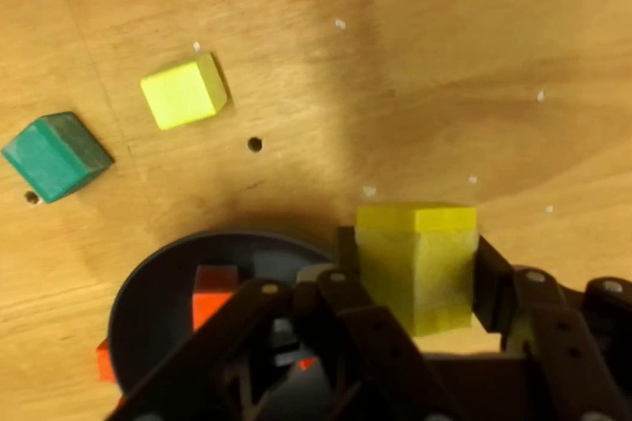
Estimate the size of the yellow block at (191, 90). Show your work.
True span ~ 4.2 cm
Edge pixels: (150, 108), (221, 78)
Span in the image = sqrt((221 - 150)**2 + (108 - 78)**2) = 77 px
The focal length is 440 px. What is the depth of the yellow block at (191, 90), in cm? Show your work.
Depth = focal length * true span / span in the image = 440 * 4.2 / 77 = 24.0 cm
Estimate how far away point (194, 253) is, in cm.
27.3
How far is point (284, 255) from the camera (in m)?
0.29
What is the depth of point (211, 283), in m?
0.27
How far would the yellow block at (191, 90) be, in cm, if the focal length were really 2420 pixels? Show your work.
Depth = focal length * true span / span in the image = 2420 * 4.2 / 77 = 132.0 cm
